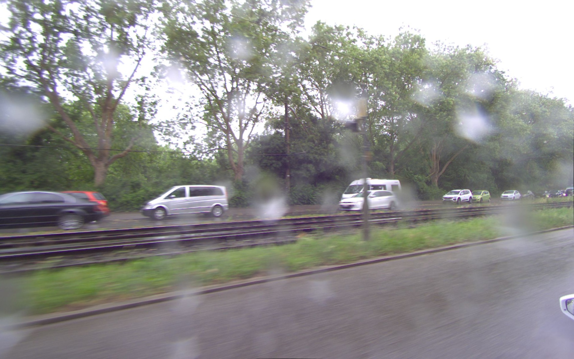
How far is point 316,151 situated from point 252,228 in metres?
19.8

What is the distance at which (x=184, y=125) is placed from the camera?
101 ft

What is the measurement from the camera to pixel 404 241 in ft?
21.8

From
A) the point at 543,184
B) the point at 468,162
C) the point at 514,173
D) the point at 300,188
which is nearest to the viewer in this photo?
the point at 300,188

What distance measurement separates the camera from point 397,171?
131 feet

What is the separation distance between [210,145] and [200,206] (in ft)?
62.9

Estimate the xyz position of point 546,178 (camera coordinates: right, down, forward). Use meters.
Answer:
(65.53, -0.75, 74.89)

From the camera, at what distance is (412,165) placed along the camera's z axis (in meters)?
37.7

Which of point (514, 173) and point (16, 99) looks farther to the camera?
point (514, 173)

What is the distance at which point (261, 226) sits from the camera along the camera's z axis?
29.8 feet

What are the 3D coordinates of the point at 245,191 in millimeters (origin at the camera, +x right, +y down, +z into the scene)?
(-3726, 831, 25404)

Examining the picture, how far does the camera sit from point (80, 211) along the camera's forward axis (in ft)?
36.0

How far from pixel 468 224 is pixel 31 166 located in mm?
23730

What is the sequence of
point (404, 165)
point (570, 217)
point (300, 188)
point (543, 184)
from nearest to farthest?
point (570, 217) → point (300, 188) → point (404, 165) → point (543, 184)

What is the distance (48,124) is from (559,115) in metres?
69.9

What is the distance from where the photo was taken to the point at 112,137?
82.0ft

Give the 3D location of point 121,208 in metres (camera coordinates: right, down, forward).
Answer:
(-6.73, 1.04, 11.84)

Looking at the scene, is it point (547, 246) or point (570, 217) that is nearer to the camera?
point (547, 246)

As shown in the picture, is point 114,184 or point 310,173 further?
point 310,173

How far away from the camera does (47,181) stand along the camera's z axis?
1910 centimetres

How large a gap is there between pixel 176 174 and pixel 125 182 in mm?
3600

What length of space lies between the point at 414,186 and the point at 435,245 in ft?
113

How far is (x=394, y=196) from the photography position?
841 inches
